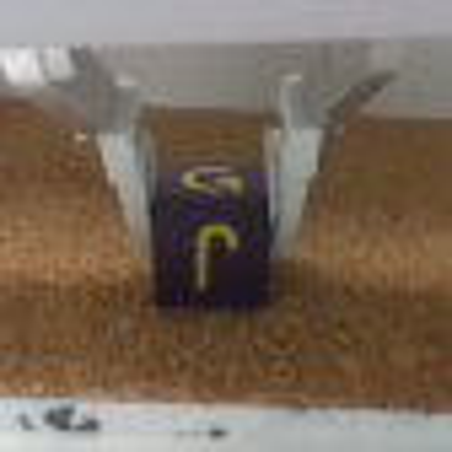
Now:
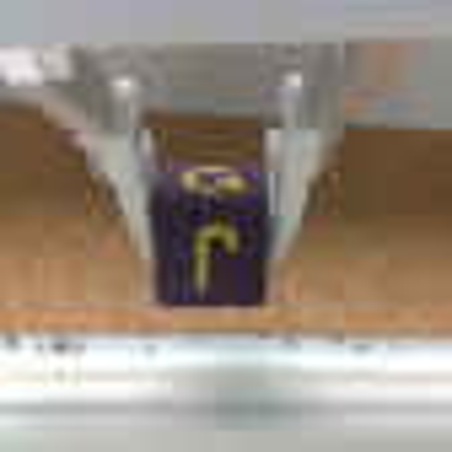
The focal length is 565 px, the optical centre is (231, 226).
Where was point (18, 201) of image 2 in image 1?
[34, 189]
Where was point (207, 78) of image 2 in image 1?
[288, 61]
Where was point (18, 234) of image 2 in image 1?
[24, 227]
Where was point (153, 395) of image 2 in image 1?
out of view
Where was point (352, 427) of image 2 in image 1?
out of view
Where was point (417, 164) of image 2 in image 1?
out of view
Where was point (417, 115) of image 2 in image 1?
out of view
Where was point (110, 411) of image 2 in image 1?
out of view
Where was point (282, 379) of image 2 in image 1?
out of view
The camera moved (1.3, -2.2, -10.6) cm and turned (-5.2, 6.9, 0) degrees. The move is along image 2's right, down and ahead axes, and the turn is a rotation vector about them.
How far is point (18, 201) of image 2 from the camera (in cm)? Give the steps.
Match in image 1: (34, 189)
Lens distortion: small
Corrected for the turn = (34, 189) rotated by (5.2, -6.9, 0) degrees = (-49, 134)
Disparity in x = -49 - 18 = -67 px
Pixels from centre = -49 - 231 = -280 px
Depth = (focal length * move right - pixels from centre * move ahead) / disparity = (565 * 1.3 - (-280) * (-10.6)) / (-67) = (734.5 - 2968) / (-67) = -2233.5 / (-67) = 33.3 cm
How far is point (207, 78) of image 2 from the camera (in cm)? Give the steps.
Match in image 1: (288, 61)
Lens distortion: small
Corrected for the turn = (288, 61) rotated by (5.2, -6.9, 0) degrees = (220, 5)
Disparity in y = 5 - 78 = -73 px
Pixels from centre = 5 - 226 = -221 px
Depth = (focal length * move down - pixels from centre * move ahead) / disparity = (565 * (-2.2) - (-221) * (-10.6)) / (-73) = (-1243 - 2342.6) / (-73) = -3585.6 / (-73) = 49.1 cm
